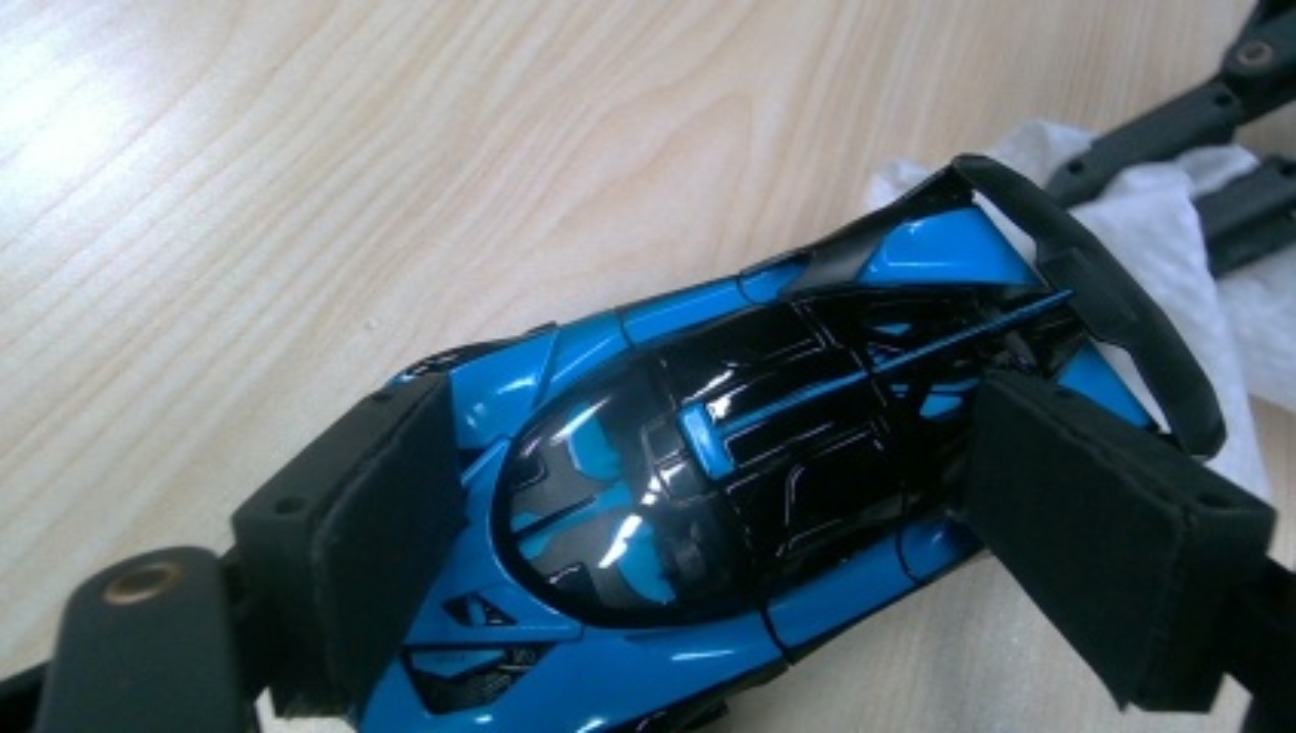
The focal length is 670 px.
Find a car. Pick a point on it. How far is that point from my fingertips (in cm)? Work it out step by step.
Where the fingertips would meet: pixel (705, 410), depth ≈ 11.4 cm
Car: pixel (713, 435), depth ≈ 8.9 cm
Forward = object depth - fingertip depth = 8.9 - 11.4 = -2.5 cm
Right of the fingertips ≈ -0.1 cm
Down from the fingertips ≈ 0.2 cm
Distance = √(forward² + right² + down²) = √((-2.5)² + (-0.1)² + 0.2²) = 2.5 cm
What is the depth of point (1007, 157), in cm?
17.6
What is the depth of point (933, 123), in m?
0.183
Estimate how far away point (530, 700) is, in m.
0.083
